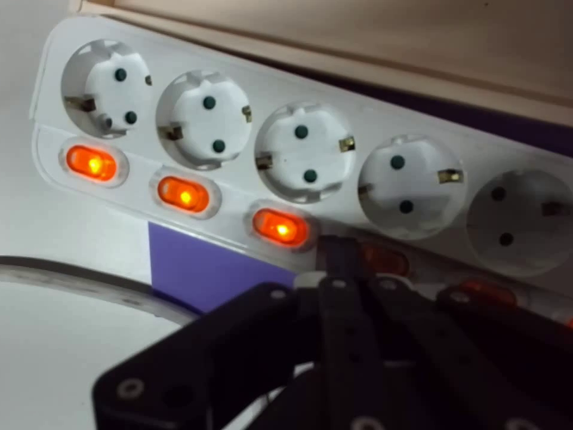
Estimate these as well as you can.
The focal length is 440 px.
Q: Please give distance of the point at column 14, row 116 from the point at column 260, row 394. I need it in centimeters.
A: 19.5cm
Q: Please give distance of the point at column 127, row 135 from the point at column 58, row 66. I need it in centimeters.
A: 3.9cm
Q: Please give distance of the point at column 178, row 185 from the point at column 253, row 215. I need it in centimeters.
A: 3.3cm
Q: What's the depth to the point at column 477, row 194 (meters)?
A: 0.173m
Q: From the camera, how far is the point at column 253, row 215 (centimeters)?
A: 17.5cm
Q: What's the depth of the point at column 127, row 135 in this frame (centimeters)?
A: 17.6cm
